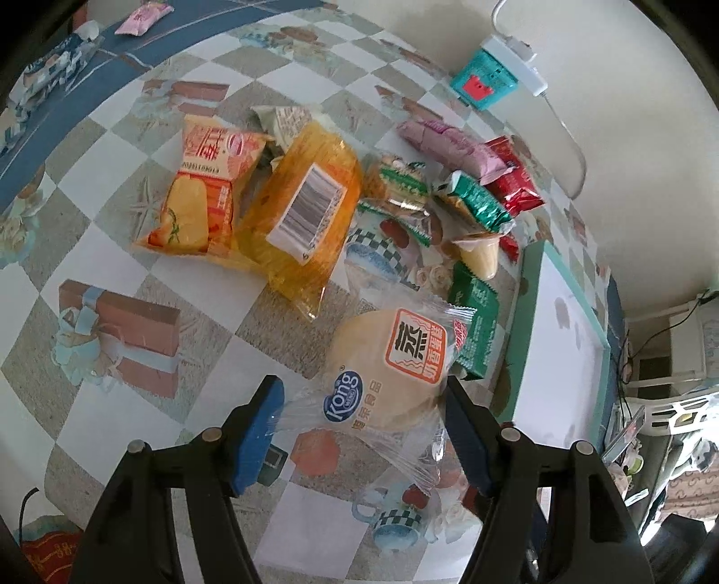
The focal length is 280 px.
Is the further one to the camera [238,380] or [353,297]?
[353,297]

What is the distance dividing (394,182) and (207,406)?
19.0cm

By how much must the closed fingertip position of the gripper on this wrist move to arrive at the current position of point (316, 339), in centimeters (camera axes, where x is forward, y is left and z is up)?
(3.5, 2.5, 1.6)

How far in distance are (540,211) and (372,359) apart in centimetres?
39.0

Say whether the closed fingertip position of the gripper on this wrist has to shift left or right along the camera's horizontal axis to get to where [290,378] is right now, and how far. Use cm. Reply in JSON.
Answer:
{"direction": "left", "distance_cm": 3.9}

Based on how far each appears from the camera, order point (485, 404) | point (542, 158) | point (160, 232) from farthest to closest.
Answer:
point (542, 158)
point (485, 404)
point (160, 232)

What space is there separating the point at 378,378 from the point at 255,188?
14.3 centimetres

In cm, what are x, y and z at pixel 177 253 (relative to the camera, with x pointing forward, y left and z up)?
(11.8, 9.3, 2.8)

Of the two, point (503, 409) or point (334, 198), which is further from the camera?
point (503, 409)

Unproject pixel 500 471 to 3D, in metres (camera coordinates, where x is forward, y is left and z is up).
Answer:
(0.060, -0.040, -0.046)

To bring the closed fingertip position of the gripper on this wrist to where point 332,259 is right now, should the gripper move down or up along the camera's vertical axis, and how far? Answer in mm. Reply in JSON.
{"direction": "up", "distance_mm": 60}

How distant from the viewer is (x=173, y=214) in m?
0.109

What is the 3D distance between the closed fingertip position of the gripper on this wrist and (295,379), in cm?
4.5

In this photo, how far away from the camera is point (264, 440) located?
0.277 ft

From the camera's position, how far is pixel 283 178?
12.6cm

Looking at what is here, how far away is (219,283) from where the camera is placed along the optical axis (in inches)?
5.75

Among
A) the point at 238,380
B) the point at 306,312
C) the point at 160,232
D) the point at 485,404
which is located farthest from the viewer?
the point at 485,404

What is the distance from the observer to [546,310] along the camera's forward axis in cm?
28.0

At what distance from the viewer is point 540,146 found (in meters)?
0.372

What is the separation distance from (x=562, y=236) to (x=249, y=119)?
465 mm

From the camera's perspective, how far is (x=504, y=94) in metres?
0.280

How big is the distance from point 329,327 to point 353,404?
0.078 metres

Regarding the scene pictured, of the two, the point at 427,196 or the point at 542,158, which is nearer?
the point at 427,196

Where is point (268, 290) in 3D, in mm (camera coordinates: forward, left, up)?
(158, 53, 11)

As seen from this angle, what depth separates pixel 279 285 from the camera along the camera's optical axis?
138 mm

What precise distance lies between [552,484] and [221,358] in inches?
6.37

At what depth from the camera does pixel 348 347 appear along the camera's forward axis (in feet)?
0.352
